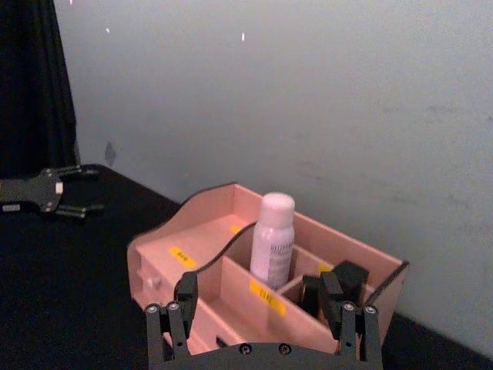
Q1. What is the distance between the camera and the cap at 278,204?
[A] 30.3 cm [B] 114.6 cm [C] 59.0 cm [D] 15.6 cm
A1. A

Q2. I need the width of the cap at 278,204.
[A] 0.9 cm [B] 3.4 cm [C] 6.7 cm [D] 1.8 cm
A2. B

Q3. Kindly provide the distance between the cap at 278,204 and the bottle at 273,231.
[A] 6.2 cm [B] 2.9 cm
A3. B

